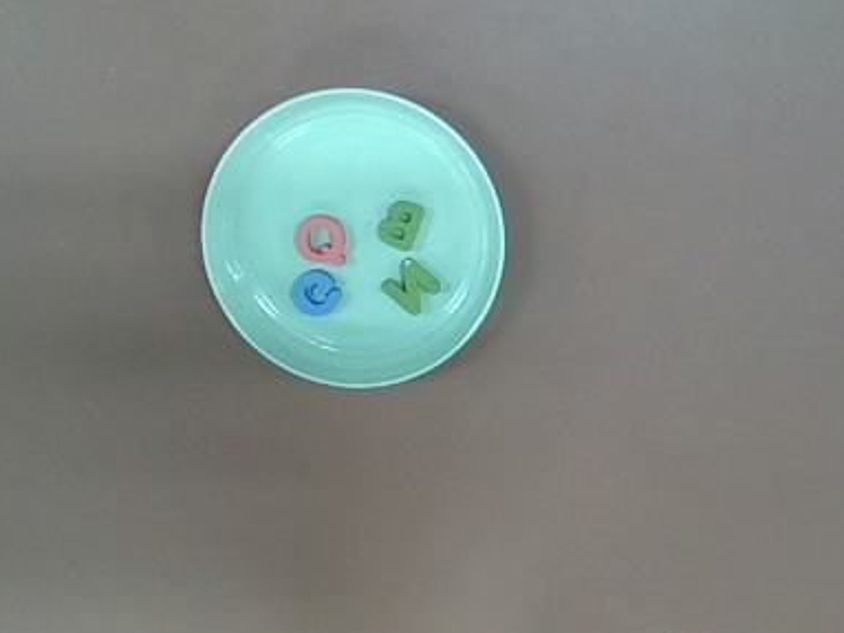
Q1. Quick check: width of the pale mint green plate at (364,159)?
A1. 19.6 cm wide.

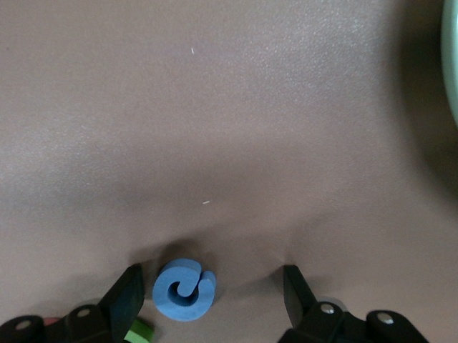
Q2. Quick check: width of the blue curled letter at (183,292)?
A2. 3.0 cm wide.

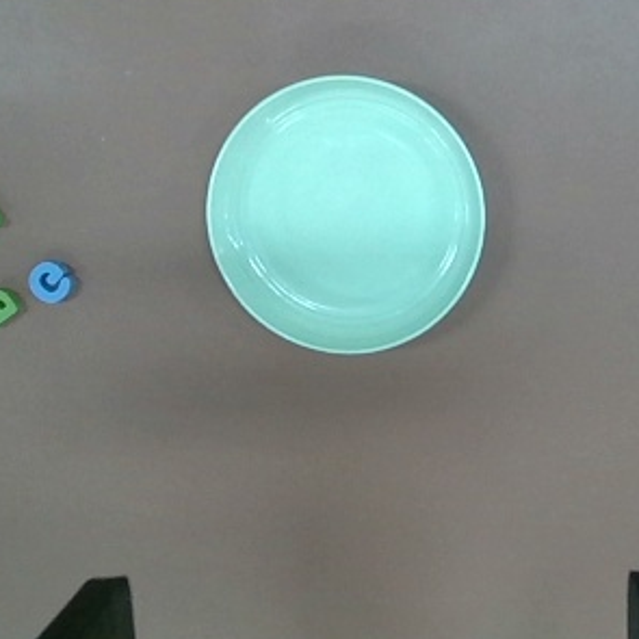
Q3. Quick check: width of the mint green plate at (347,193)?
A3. 19.6 cm wide.

